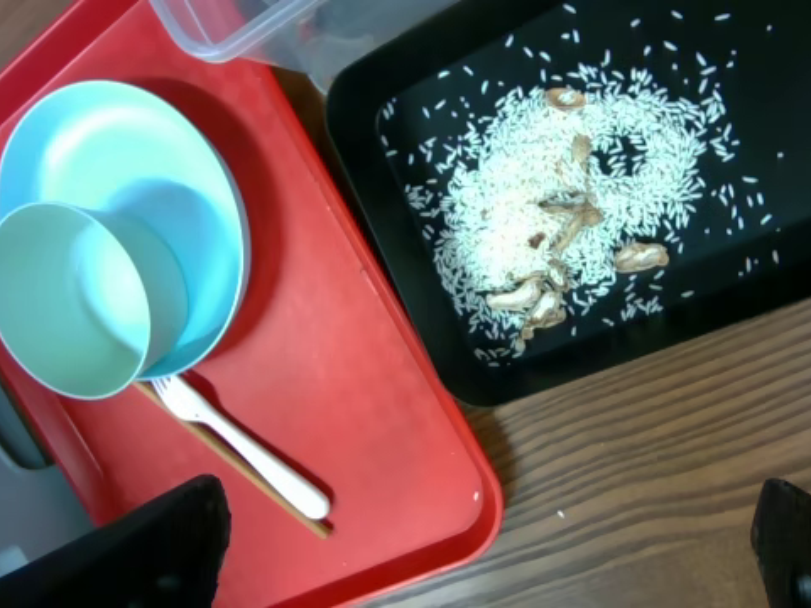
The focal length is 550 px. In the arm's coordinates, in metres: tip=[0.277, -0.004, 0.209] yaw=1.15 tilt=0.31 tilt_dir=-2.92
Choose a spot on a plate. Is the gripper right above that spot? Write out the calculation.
Plate: at (107, 152)
Going straight down, the gripper lands at: (567, 297)
Gap right in the image ≈ -0.293 m
Gap up in the image ≈ 0.084 m
Image right, in the arm's axes = (cos(yaw), sin(yaw)) = (cos(1.15), sin(1.15)) = (0.408, 0.913)
Image up, in the arm's axes = (-sin(yaw), cos(yaw)) = (-0.913, 0.408)
Move = gap right × image right + gap up × image up = -0.293 × (0.408, 0.913) + 0.084 × (-0.913, 0.408) = (-0.196, -0.233) m
New position = tip + move = (0.277, -0.004) + (-0.196, -0.233) = (0.081, -0.237) m
Distance to move = √((-0.196)² + (-0.233)²) = 0.304 m
Lined up (within 0.02 m)? 0.304 ≥ 0.02, so no
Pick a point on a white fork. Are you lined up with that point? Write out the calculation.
White fork: at (181, 397)
Going straight down, the gripper lands at: (567, 297)
Gap right in the image ≈ -0.255 m
Gap up in the image ≈ -0.077 m
Image right, in the arm's axes = (cos(yaw), sin(yaw)) = (cos(1.15), sin(1.15)) = (0.408, 0.913)
Image up, in the arm's axes = (-sin(yaw), cos(yaw)) = (-0.913, 0.408)
Move = gap right × image right + gap up × image up = -0.255 × (0.408, 0.913) + (-0.077) × (-0.913, 0.408) = (-0.034, -0.264) m
New position = tip + move = (0.277, -0.004) + (-0.034, -0.264) = (0.243, -0.268) m
Distance to move = √((-0.034)² + (-0.264)²) = 0.266 m
Lined up (within 0.02 m)? 0.266 ≥ 0.02, so no
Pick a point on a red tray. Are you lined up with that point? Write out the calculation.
Red tray: at (316, 372)
Going straight down, the gripper lands at: (567, 297)
Gap right in the image ≈ -0.157 m
Gap up in the image ≈ -0.055 m
Image right, in the arm's axes = (cos(yaw), sin(yaw)) = (cos(1.15), sin(1.15)) = (0.408, 0.913)
Image up, in the arm's axes = (-sin(yaw), cos(yaw)) = (-0.913, 0.408)
Move = gap right × image right + gap up × image up = -0.157 × (0.408, 0.913) + (-0.055) × (-0.913, 0.408) = (-0.014, -0.166) m
New position = tip + move = (0.277, -0.004) + (-0.014, -0.166) = (0.263, -0.170) m
Distance to move = √((-0.014)² + (-0.166)²) = 0.167 m
Lined up (within 0.02 m)? 0.167 ≥ 0.02, so no
